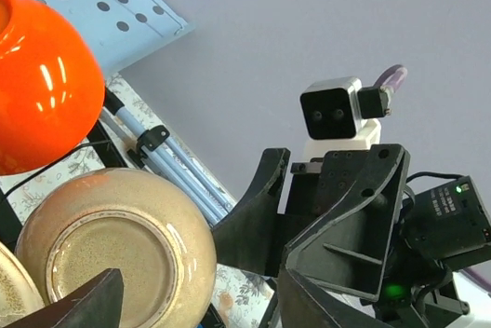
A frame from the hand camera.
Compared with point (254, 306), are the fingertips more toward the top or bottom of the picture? top
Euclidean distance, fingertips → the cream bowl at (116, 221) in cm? 5.4cm
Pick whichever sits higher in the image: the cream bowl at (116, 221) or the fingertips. the cream bowl at (116, 221)
